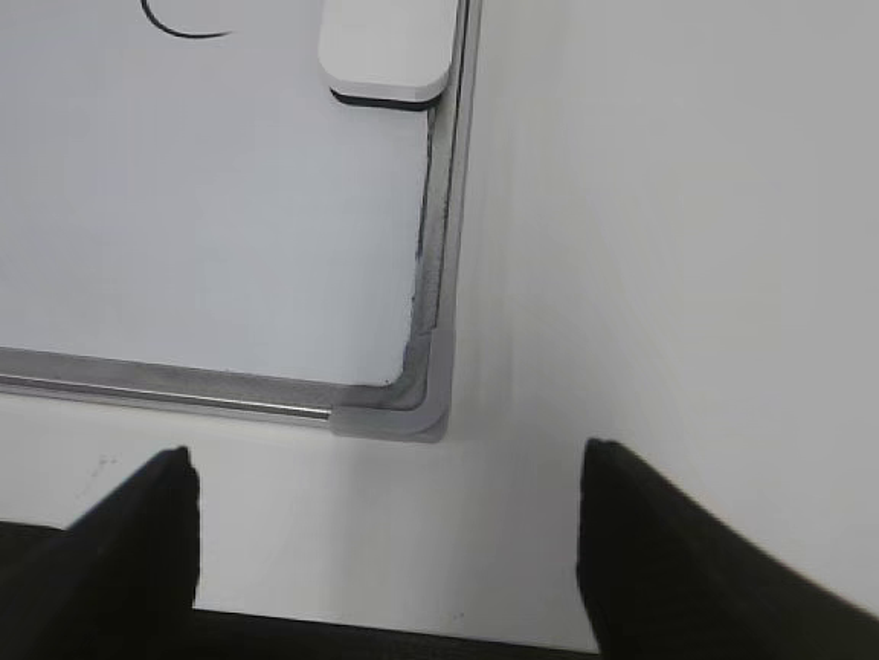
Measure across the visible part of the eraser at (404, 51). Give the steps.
Physical size: about 6.0 cm
Endpoints: (318, 51), (452, 51)
Apparent size = 452 - 318 = 134 px
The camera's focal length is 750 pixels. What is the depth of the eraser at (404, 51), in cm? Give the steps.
Depth = focal length * physical size / apparent size = 750 * 6.0 / 134 = 33.6 cm
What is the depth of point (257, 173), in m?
0.344
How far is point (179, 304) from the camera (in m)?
0.324
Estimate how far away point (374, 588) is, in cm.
29.0
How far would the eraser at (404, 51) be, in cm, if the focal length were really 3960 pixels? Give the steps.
Depth = focal length * physical size / apparent size = 3960 * 6.0 / 134 = 177.3 cm
